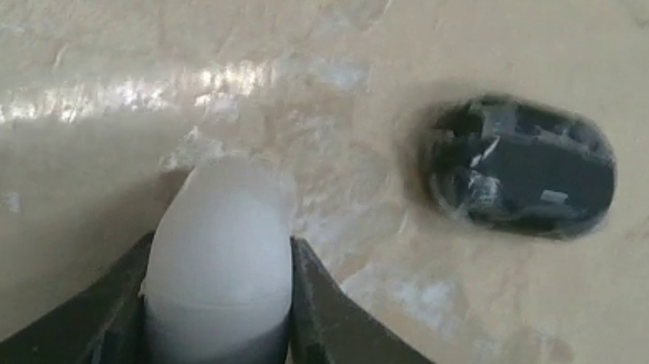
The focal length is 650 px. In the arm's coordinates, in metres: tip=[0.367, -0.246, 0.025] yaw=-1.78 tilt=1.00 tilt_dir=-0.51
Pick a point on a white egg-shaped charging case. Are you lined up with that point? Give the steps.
White egg-shaped charging case: at (222, 245)
Where the gripper would land, going straight down: (205, 247)
Offset right in the image ≈ -0.018 m (as if seen from straight overhead; perspective puts the point's pixel right of the landing spot)
Offset up in the image ≈ 0.004 m
Image right, in the arm's axes = (cos(yaw), sin(yaw)) = (cos(-1.78), sin(-1.78)) = (-0.208, -0.978)
Image up, in the arm's axes = (-sin(yaw), cos(yaw)) = (0.978, -0.208)
Move = offset right × image right + offset up × image up = -0.018 × (-0.208, -0.978) + 0.004 × (0.978, -0.208) = (0.008, 0.017) m
Goal = tip + move = (0.367, -0.246) + (0.008, 0.017) = (0.375, -0.229) m
Distance to move = √(0.008² + 0.017²) = 0.019 m
Lined up (within 0.02 m)? 0.019 < 0.02, so yes
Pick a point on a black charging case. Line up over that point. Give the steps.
Black charging case: at (524, 164)
Where the gripper would land, going straight down: (205, 247)
Offset right in the image ≈ 0.083 m
Offset up in the image ≈ 0.022 m
Image right, in the arm's axes = (cos(yaw), sin(yaw)) = (cos(-1.78), sin(-1.78)) = (-0.208, -0.978)
Image up, in the arm's axes = (-sin(yaw), cos(yaw)) = (0.978, -0.208)
Move = offset right × image right + offset up × image up = 0.083 × (-0.208, -0.978) + 0.022 × (0.978, -0.208) = (0.004, -0.086) m
Goal = tip + move = (0.367, -0.246) + (0.004, -0.086) = (0.371, -0.332) m
Distance to move = √(0.004² + (-0.086)²) = 0.086 m
Lined up before moving (within 0.02 m)? 0.086 ≥ 0.02, so no
